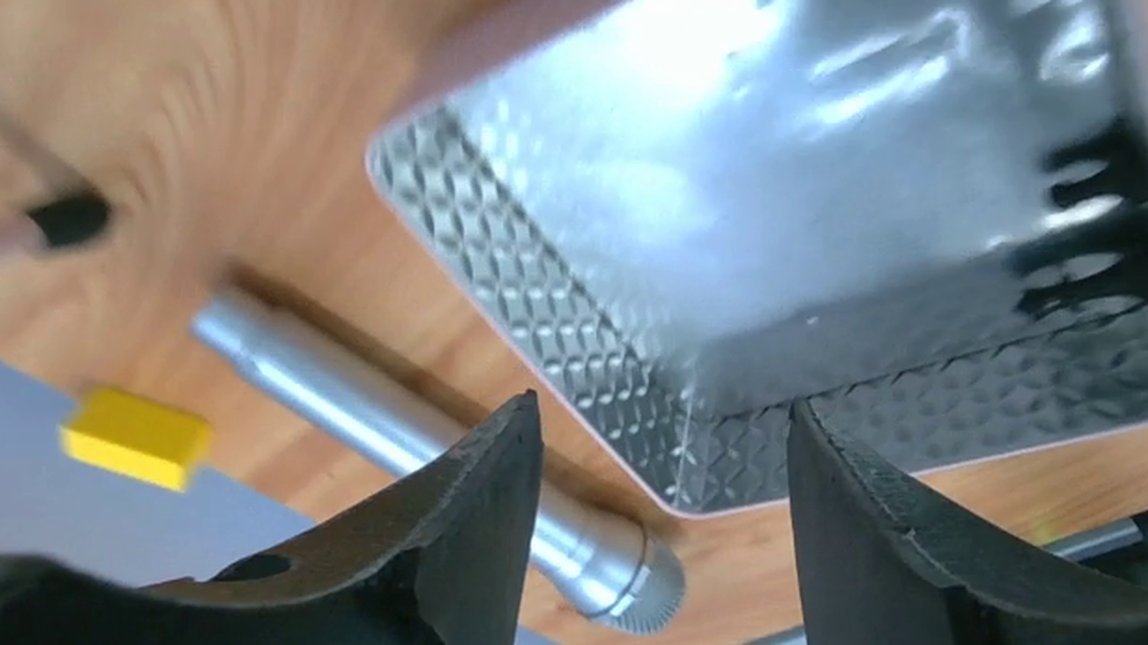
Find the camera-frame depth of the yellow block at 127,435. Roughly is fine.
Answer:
Approx. 35 cm
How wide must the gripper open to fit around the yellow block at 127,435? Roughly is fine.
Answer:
Approx. 3 cm
